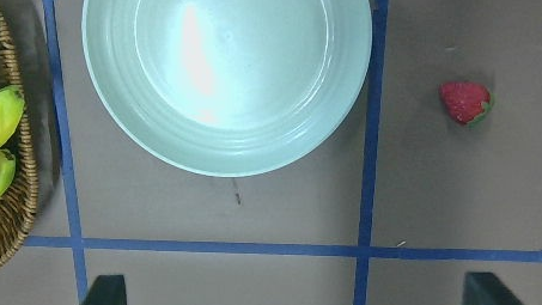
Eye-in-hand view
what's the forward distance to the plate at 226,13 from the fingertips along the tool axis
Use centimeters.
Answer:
roughly 25.7 cm
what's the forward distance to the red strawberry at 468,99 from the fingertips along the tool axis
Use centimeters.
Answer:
roughly 23.6 cm
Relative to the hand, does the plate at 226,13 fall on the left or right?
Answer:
left
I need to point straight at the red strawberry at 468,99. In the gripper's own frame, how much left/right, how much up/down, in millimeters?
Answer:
right: 130 mm, up: 25 mm
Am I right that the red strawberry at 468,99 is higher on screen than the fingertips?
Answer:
yes
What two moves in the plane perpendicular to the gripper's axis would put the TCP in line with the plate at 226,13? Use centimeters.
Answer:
left: 3.6 cm, up: 8.3 cm
